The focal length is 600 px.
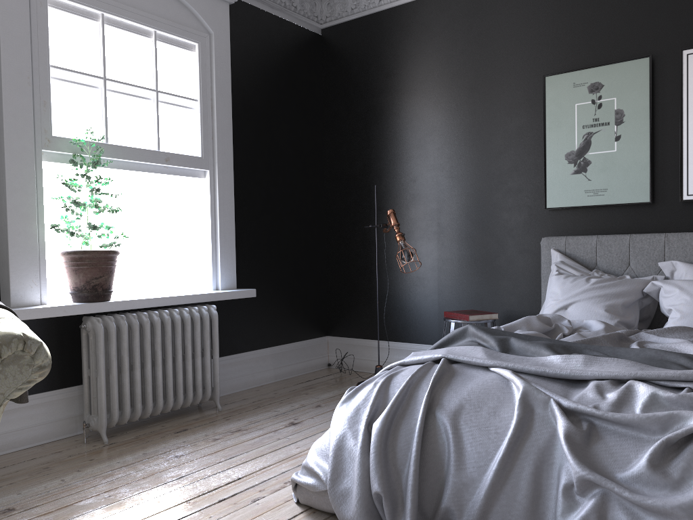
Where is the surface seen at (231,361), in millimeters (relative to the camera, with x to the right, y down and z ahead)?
(-1006, 783, 5230)

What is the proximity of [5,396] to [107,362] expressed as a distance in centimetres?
186

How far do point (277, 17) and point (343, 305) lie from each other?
9.41 ft

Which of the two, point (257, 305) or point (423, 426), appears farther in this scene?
point (257, 305)

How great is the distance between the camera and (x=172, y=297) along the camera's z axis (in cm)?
441

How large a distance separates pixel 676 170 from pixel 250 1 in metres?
3.83

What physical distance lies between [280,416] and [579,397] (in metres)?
2.60

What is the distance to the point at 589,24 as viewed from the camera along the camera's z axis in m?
4.65

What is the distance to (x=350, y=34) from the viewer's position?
6.01m

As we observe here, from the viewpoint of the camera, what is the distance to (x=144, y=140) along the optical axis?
14.6ft

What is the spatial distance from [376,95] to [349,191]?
0.97 m

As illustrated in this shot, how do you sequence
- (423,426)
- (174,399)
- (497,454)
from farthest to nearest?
(174,399)
(423,426)
(497,454)

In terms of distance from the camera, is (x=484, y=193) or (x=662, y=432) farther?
(x=484, y=193)

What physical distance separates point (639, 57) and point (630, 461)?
11.3ft

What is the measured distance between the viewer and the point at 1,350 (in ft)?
7.05

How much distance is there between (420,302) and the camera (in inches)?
222

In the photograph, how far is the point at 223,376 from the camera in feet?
16.9

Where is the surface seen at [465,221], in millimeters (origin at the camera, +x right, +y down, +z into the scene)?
(1062, -447, 5334)

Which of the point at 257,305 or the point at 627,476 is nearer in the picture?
the point at 627,476

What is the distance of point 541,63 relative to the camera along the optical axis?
488 cm

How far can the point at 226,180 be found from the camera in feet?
16.5

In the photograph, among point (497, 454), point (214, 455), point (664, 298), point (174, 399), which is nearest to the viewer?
point (497, 454)

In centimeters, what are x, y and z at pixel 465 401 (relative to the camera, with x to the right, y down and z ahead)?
(49, 53, 248)
